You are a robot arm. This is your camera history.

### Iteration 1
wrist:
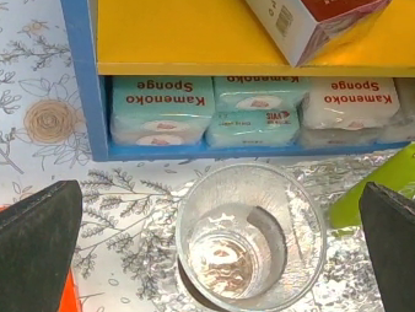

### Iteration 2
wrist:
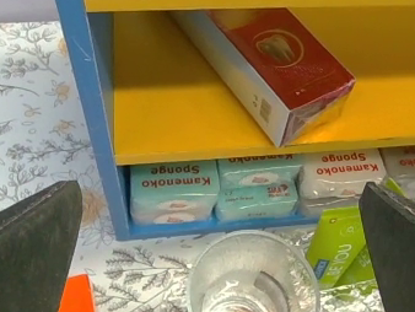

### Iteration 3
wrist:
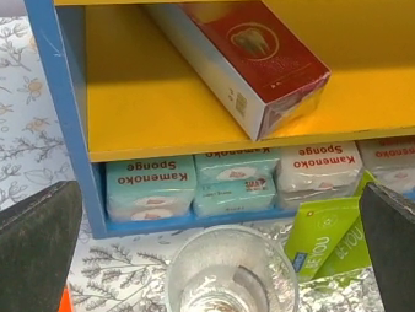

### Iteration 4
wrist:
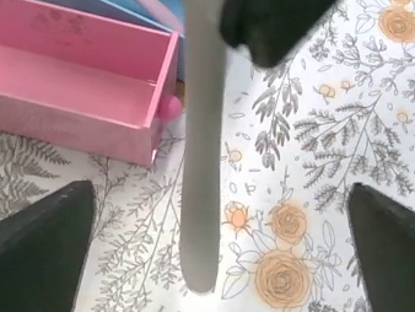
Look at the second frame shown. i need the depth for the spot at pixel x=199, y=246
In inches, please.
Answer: 16.9
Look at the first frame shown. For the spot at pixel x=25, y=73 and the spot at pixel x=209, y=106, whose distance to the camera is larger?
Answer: spot at pixel x=25, y=73
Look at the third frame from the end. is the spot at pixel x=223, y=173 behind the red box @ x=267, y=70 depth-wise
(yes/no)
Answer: yes
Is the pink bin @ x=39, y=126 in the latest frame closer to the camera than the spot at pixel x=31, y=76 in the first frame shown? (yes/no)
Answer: yes
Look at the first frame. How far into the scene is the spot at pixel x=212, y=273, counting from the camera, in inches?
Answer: 13.9
